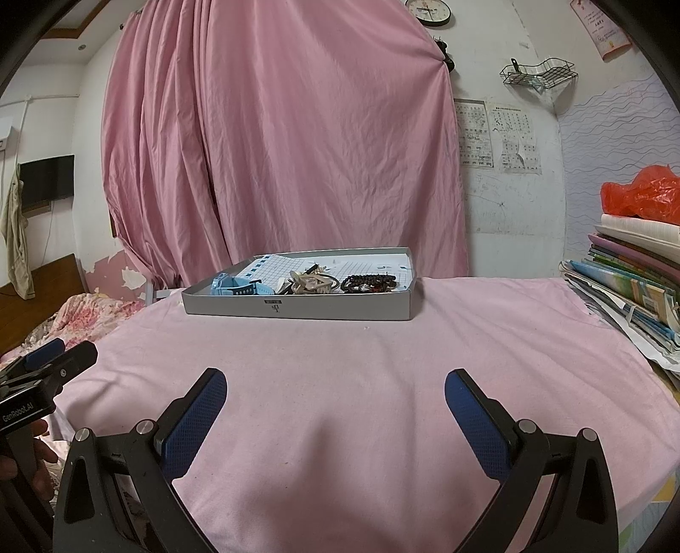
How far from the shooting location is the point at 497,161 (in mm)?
747

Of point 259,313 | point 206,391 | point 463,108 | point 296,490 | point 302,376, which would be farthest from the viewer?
point 463,108

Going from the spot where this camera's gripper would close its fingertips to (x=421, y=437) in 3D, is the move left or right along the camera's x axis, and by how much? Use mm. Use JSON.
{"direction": "right", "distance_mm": 52}

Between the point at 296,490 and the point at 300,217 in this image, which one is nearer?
the point at 296,490

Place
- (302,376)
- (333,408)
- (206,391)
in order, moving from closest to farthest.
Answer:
(206,391) < (333,408) < (302,376)

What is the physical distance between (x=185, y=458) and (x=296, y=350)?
19.2 centimetres

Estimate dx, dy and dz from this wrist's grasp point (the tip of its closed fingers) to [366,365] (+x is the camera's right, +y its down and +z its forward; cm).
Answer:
(2.5, 2.3, 9.0)

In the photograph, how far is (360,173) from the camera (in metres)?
0.798

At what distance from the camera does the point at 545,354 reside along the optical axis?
7.06 inches

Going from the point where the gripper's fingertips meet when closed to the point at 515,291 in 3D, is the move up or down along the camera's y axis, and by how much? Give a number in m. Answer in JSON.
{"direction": "up", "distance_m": 0.044}

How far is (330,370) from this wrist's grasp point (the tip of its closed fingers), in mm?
93

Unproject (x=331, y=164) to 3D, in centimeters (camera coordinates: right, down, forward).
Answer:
(-1.4, -45.2, 81.8)

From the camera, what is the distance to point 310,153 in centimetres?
82.6

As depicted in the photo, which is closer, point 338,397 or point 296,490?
point 296,490

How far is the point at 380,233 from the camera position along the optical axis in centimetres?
86.5

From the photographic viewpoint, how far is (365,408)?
17.0 centimetres

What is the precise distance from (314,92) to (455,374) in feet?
3.217

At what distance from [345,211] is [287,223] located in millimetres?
238

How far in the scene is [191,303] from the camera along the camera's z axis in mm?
361

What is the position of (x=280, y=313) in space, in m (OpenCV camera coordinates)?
(-0.069, 0.022, 0.322)

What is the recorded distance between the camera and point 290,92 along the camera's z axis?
74.2 centimetres

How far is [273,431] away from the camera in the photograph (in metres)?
0.157

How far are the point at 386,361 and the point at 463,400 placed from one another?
13.3 centimetres

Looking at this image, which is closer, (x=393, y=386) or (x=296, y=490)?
(x=296, y=490)

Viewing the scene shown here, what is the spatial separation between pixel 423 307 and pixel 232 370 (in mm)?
229

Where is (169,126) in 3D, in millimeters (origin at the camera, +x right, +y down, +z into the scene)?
(-712, -724, 770)

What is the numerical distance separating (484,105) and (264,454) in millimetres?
1149
